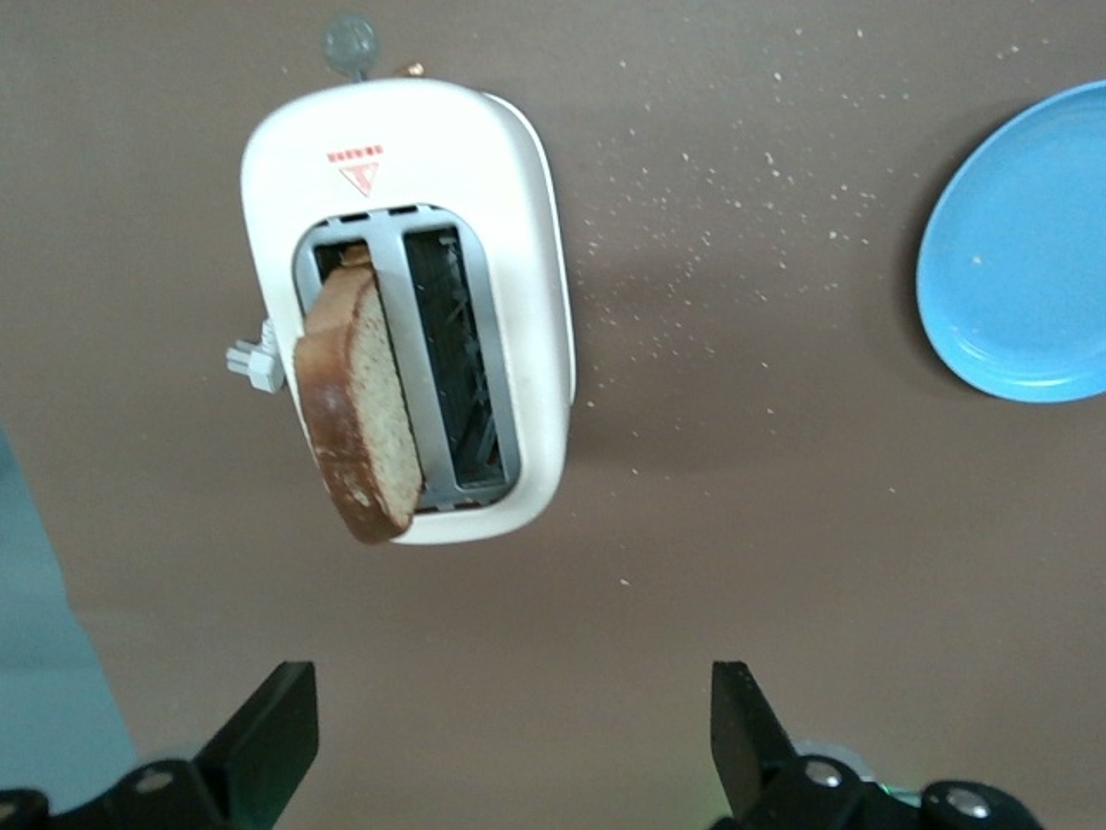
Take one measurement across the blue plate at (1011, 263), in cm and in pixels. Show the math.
Physical span ≈ 18.0 cm
Edges: (1011, 120), (1011, 398)
Span in pixels = 398 − 120 = 278 px
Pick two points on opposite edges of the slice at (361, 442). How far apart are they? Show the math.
Physical span ≈ 11.1 cm
Edges: (325, 283), (384, 540)
Span in pixels = √((384 − 325)² + (540 − 283)²) = 264 px
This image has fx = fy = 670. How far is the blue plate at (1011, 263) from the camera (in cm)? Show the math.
Distance from the camera = focal length × physical span / span in pixels = 670 × 18.0 / 278 = 43.4 cm
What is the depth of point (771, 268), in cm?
45.2
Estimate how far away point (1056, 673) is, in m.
0.572
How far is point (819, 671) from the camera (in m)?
0.580
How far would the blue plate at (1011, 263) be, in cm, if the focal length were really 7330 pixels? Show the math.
Distance from the camera = focal length × physical span / span in pixels = 7330 × 18.0 / 278 = 474.6 cm
